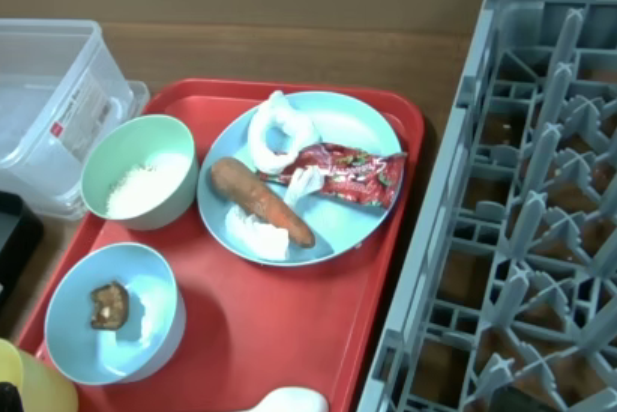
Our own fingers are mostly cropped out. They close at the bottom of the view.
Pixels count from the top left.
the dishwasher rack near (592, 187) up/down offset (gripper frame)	0.050 metres down
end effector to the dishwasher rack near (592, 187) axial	0.275 metres
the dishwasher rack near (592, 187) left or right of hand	right
